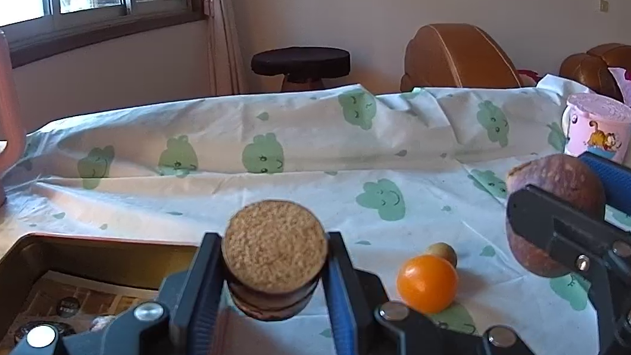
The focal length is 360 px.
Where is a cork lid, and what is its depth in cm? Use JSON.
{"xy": [274, 244], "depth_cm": 10.5}
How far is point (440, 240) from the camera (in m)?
0.258
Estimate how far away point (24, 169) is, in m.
0.382
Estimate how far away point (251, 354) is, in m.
0.181
